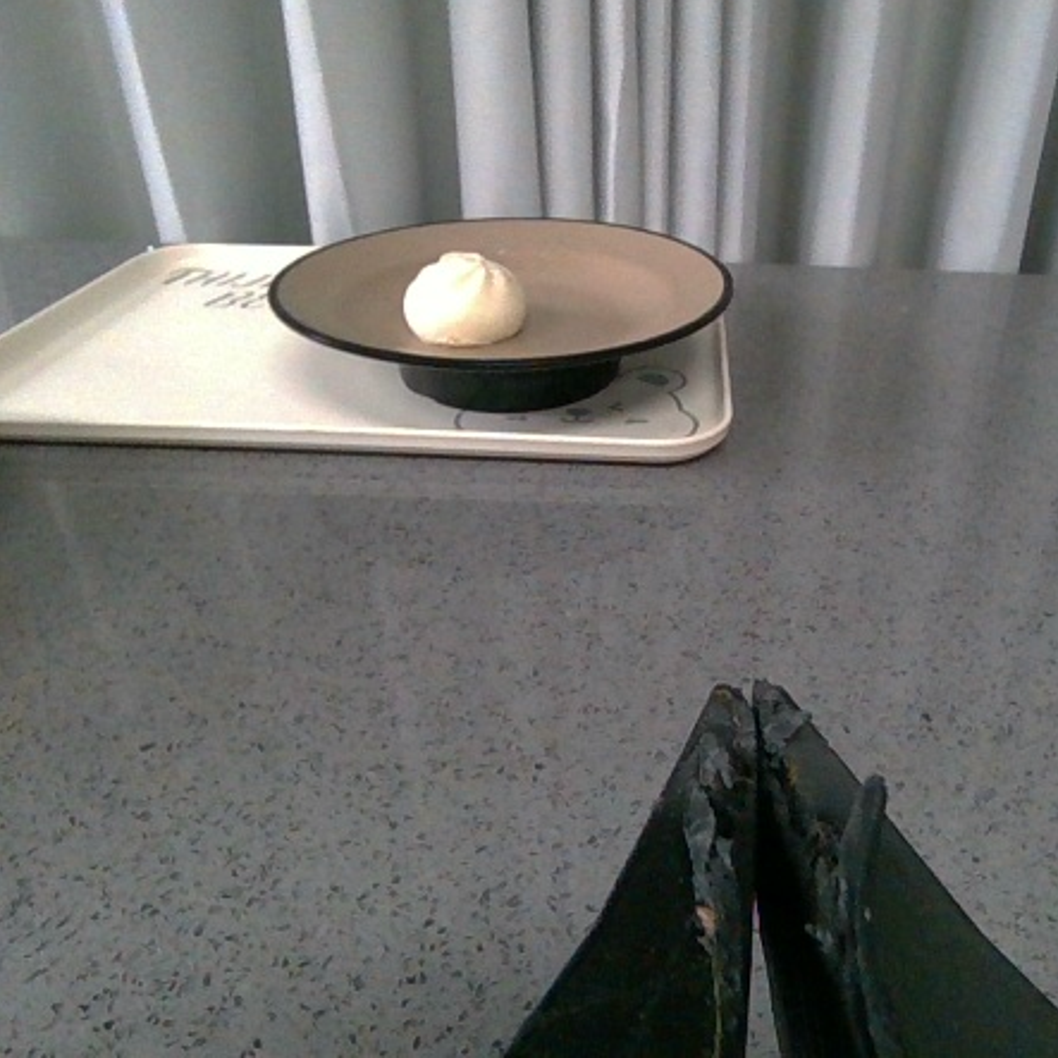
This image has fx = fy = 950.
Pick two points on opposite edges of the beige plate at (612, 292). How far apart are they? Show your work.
Real size ≈ 21.8 cm
Opposite edges: (271, 296), (729, 296)
Apparent size = 729 − 271 = 458 px
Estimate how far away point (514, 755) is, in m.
0.270
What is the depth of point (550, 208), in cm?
68.9
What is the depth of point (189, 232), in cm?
69.0
